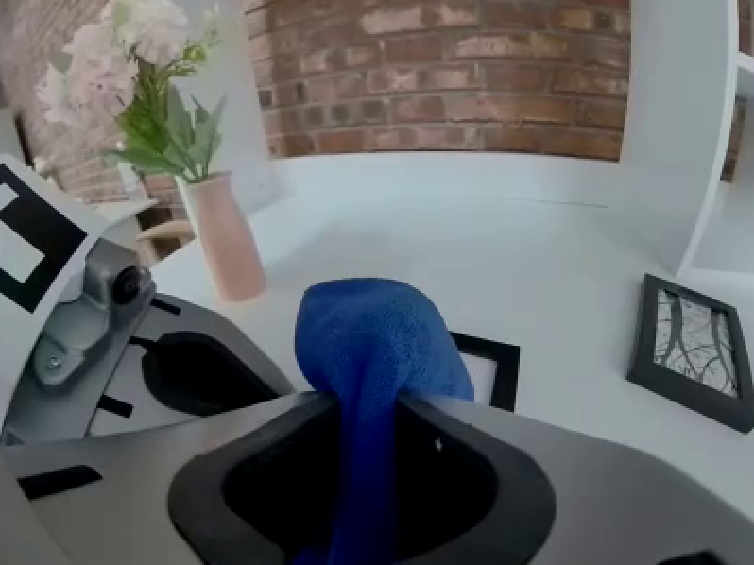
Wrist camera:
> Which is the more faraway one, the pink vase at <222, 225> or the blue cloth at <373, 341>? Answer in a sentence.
Of the pink vase at <222, 225> and the blue cloth at <373, 341>, the more remote from the camera is the pink vase.
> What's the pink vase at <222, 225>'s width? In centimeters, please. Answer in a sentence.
Edge to edge, the pink vase at <222, 225> spans 5.2 cm.
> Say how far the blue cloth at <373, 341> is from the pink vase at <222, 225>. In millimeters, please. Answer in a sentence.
The vector from the blue cloth at <373, 341> to the pink vase at <222, 225> has a length of 218 mm.
